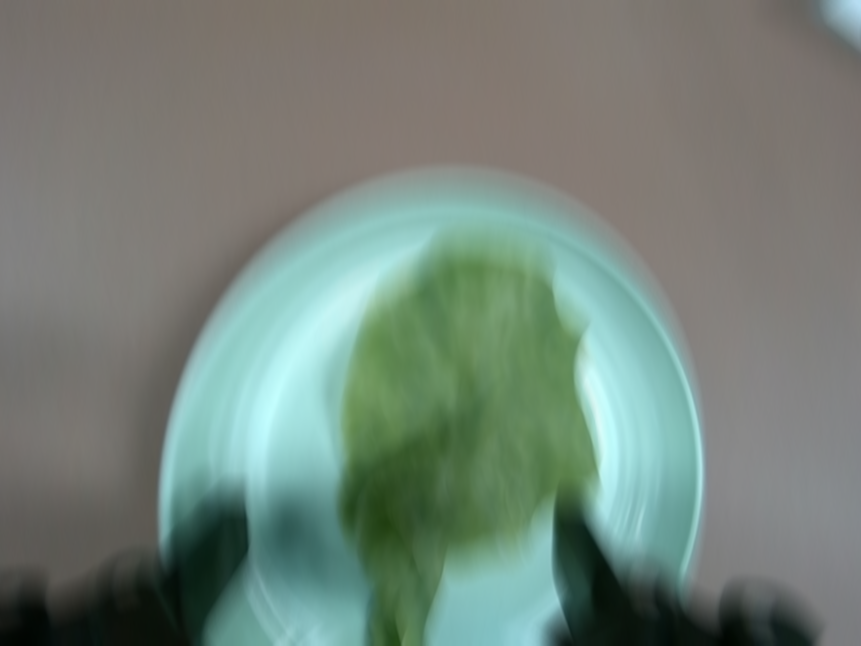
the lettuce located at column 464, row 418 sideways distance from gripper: 2.1 cm right
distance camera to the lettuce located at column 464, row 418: 19.0 cm
